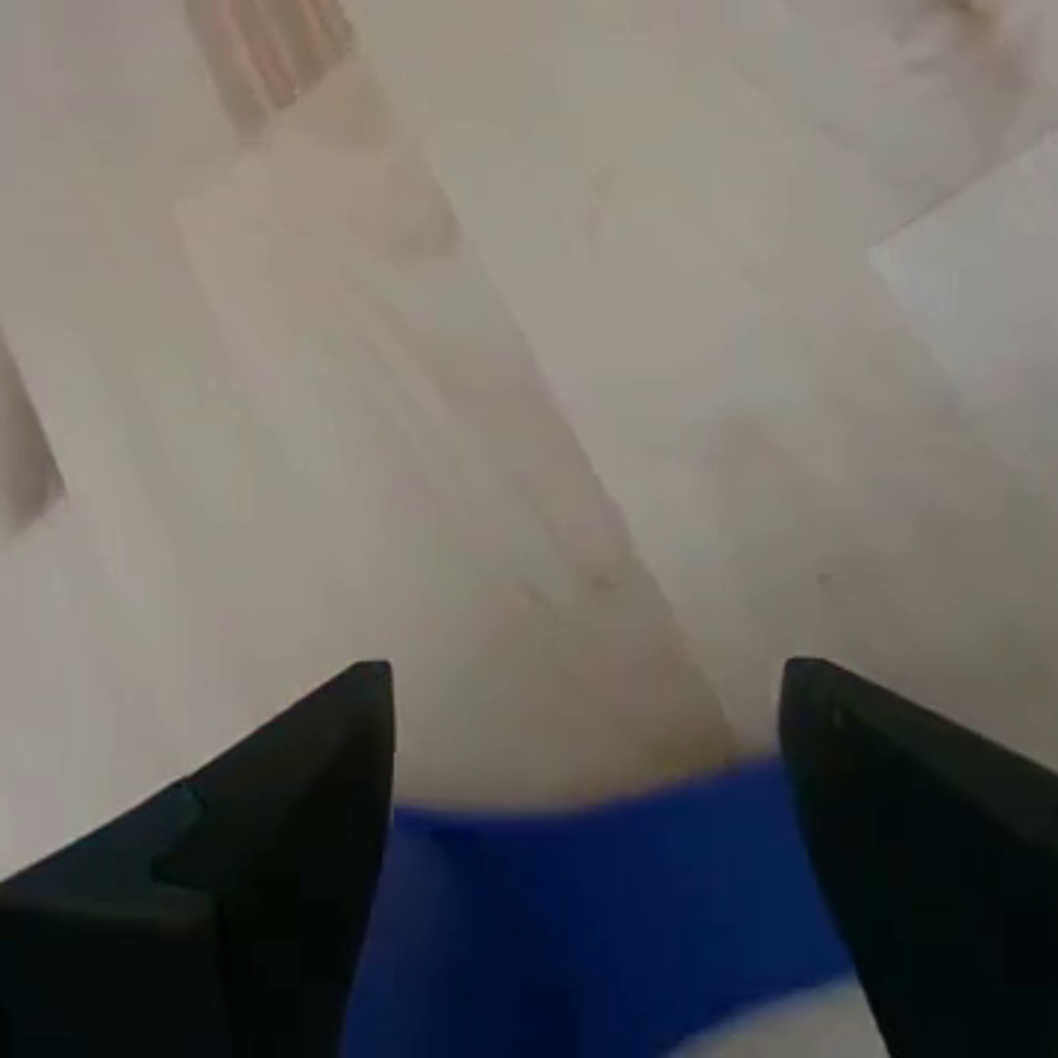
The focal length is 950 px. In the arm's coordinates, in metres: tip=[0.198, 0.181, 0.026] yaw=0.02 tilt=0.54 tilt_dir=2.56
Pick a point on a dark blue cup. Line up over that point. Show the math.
Dark blue cup: pixel (606, 886)
Where the gripper would land: (665, 649)
Gap right in the image ≈ -0.007 m
Gap up in the image ≈ -0.035 m
Image right, in the arm's axes = (cos(yaw), sin(yaw)) = (cos(0.02), sin(0.02)) = (1.000, 0.020)
Image up, in the arm's axes = (-sin(yaw), cos(yaw)) = (-0.020, 1.000)
Move = gap right × image right + gap up × image up = -0.007 × (1.000, 0.020) + (-0.035) × (-0.020, 1.000) = (-0.006, -0.035) m
Goal = tip + move = (0.198, 0.181) + (-0.006, -0.035) = (0.192, 0.146) m
Distance to move = √((-0.006)² + (-0.035)²) = 0.036 m
Lined up already (within 0.02 m)? 0.036 ≥ 0.02, so no
